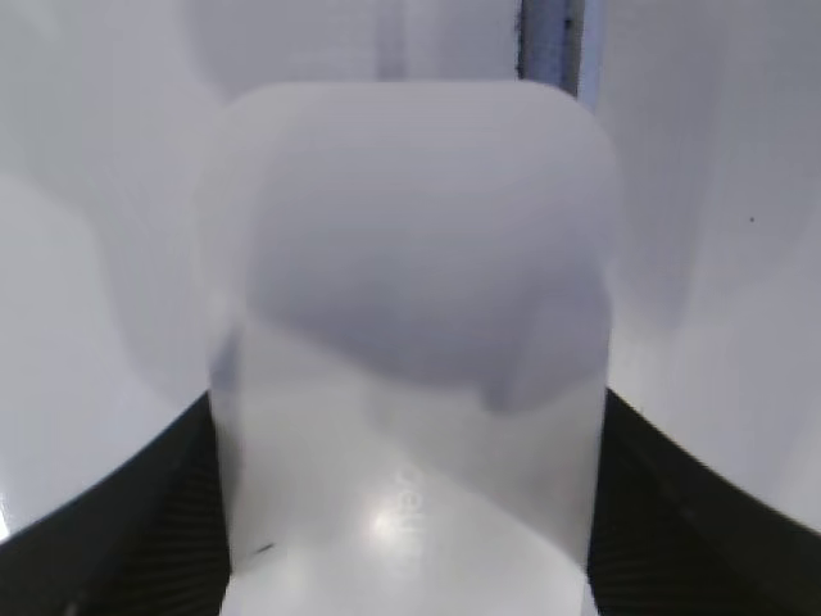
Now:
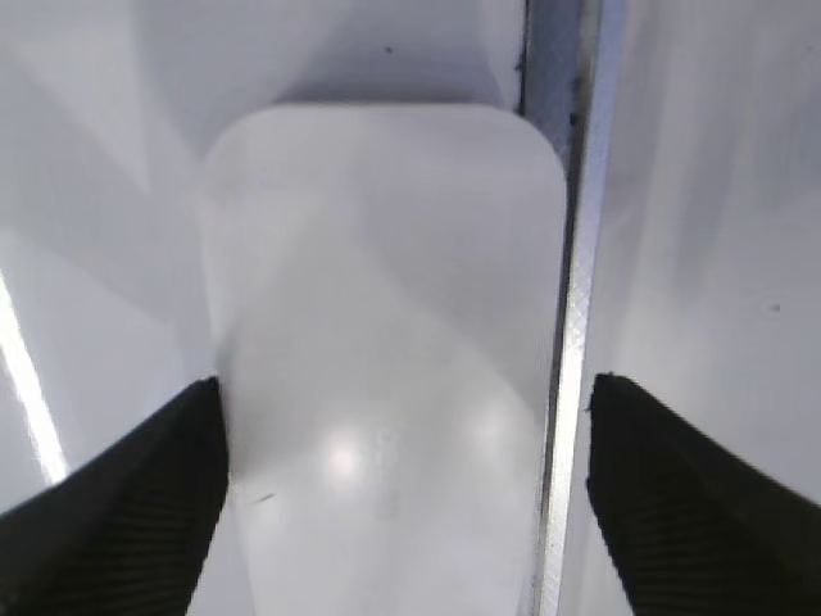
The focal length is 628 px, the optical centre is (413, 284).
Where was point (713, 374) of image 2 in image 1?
[699, 279]
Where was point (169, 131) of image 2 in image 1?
[214, 24]
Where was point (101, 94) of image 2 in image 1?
out of view
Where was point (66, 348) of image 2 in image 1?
[96, 247]
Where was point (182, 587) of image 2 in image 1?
on the gripper
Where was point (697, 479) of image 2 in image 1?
on the gripper
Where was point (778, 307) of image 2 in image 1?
[753, 212]
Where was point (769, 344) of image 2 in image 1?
[747, 249]
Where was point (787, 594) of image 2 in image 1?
on the gripper
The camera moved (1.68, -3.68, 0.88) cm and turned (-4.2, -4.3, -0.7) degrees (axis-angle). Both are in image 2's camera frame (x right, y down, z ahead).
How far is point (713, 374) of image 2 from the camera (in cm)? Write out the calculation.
Same point in image 1: (699, 279)
Lens distortion: small
With the camera's turn undone = (699, 279) rotated by (4.2, 4.3, 0.7) degrees = (759, 236)
Disparity in y = 236 − 374 = -138 px
Pixels from centre = 236 − 284 = -48 px
Depth = (focal length × move down − pixels from centre × move ahead) ÷ disparity = (628 × (-3.68) − (-48) × 0.88) ÷ (-138) = (-2311.04 − (-42.24)) ÷ (-138) = -2268.8 ÷ (-138) = 16.4 cm
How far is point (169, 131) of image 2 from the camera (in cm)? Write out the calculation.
Same point in image 1: (214, 24)
Lens distortion: small
With the camera's turn undone = (214, 24) rotated by (4.2, 4.3, 0.7) degrees = (262, -28)
Disparity in y = -28 − 131 = -159 px
Pixels from centre = -28 − 284 = -312 px
Depth = (focal length × move down − pixels from centre × move ahead) ÷ disparity = (628 × (-3.68) − (-312) × 0.88) ÷ (-159) = (-2311.04 − (-274.56)) ÷ (-159) = -2036.48 ÷ (-159) = 12.8 cm
